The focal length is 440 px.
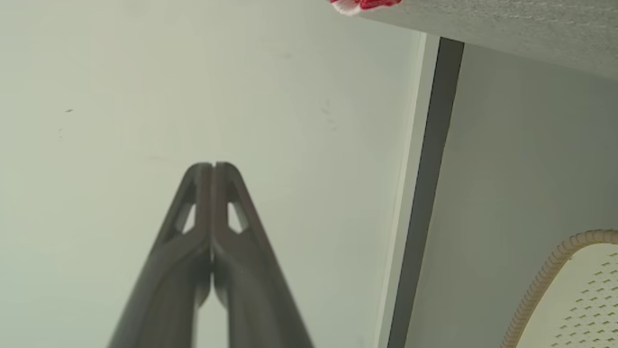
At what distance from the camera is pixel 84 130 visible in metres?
0.578

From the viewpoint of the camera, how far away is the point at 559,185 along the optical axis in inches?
22.80

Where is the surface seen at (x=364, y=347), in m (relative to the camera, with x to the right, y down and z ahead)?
(0.109, 0.354, 0.931)

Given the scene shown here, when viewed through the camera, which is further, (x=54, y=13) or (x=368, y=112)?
(x=368, y=112)

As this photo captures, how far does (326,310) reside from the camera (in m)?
0.859

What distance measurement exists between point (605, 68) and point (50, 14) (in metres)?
0.564

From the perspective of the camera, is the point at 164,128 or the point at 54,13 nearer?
the point at 54,13

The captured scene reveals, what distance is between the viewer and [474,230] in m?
0.734

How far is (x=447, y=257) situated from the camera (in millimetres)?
803

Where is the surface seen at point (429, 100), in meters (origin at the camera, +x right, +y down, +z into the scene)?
(0.177, -0.112, 0.696)

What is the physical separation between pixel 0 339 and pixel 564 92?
92.2 centimetres

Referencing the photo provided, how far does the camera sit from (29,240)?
0.622m

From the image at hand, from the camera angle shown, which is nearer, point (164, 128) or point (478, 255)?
point (164, 128)

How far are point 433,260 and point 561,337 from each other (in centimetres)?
36.7

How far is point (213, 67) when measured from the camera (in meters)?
0.593

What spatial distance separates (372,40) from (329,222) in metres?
0.305

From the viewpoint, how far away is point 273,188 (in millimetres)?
706

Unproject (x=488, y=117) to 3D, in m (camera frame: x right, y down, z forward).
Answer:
(0.252, -0.082, 0.673)

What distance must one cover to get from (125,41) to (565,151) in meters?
0.560

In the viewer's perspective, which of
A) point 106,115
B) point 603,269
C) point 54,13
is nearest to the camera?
point 603,269

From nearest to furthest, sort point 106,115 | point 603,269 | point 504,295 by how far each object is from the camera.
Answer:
point 603,269 → point 106,115 → point 504,295

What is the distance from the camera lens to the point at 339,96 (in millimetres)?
665

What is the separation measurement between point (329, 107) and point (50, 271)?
519mm
